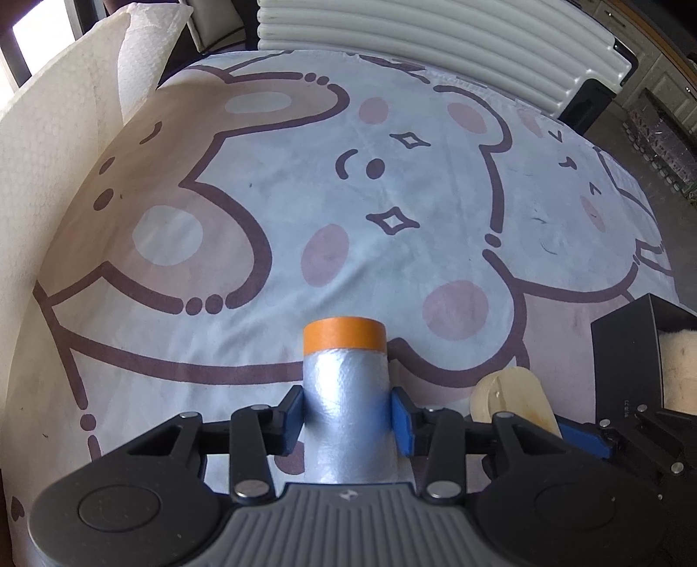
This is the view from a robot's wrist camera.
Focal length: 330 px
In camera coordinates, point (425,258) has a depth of 222 millimetres.
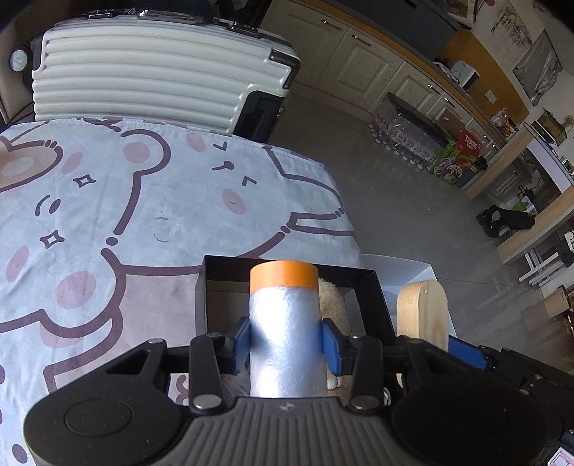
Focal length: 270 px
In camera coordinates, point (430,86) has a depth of 1123 millimetres.
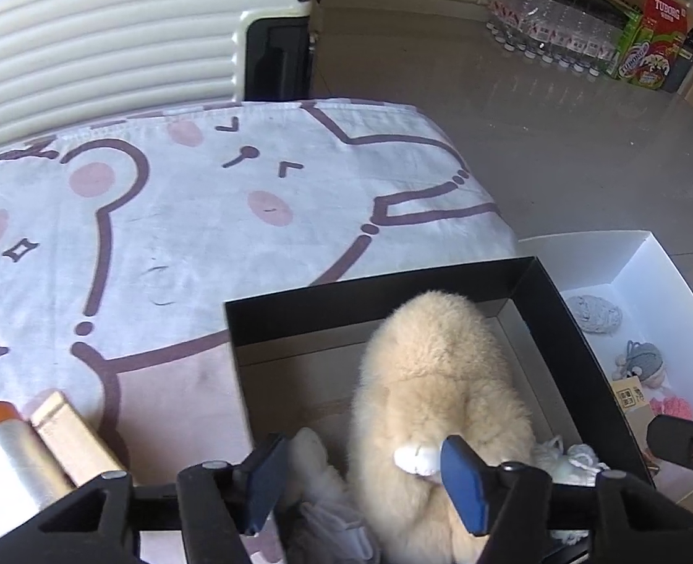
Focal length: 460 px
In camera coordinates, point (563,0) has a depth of 1024 millimetres.
